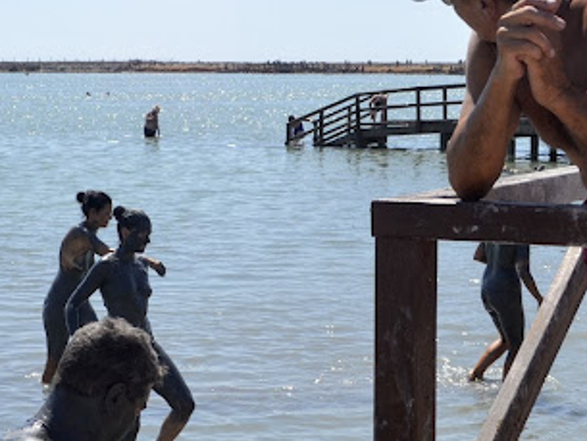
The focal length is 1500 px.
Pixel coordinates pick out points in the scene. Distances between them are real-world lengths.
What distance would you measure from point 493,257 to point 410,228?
878 centimetres

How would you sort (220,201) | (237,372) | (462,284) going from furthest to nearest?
1. (220,201)
2. (462,284)
3. (237,372)

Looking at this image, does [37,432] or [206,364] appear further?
[206,364]

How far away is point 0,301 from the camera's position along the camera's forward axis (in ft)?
59.2

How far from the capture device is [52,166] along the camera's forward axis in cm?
5057

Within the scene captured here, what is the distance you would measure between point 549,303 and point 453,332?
12.0 m

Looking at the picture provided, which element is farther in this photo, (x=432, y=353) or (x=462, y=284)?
(x=462, y=284)

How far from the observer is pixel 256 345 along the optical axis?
14949 millimetres

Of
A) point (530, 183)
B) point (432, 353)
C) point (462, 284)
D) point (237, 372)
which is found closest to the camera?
point (432, 353)

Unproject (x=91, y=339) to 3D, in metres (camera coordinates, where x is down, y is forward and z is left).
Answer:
(0.25, 3.08, 0.42)

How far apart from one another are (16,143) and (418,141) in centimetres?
2116

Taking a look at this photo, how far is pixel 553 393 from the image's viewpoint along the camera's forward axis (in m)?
12.6

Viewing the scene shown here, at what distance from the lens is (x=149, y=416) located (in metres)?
11.5

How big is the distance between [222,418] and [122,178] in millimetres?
33101

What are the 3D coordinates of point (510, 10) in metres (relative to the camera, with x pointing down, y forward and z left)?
(-0.42, 3.09, -0.44)

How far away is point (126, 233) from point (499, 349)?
470cm

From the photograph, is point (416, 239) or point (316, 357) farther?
point (316, 357)

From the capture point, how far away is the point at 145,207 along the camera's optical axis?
3342 centimetres

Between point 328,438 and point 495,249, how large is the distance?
6.67 ft

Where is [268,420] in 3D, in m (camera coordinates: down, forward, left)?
(1.53, 11.46, 0.19)

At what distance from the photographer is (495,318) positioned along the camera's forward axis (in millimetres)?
11787

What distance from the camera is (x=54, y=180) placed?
43.8m

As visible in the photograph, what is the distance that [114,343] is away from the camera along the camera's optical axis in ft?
10.1
